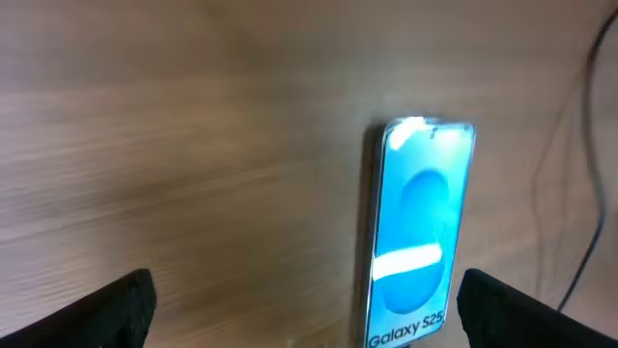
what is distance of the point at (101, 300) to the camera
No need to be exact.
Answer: 72 millimeters
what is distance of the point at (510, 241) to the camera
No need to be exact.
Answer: 255 millimeters
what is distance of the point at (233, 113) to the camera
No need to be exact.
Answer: 130 millimeters
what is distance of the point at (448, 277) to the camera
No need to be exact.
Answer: 210 millimeters
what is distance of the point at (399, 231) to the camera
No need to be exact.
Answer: 180 millimeters
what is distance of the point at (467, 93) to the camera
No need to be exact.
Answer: 193 millimeters
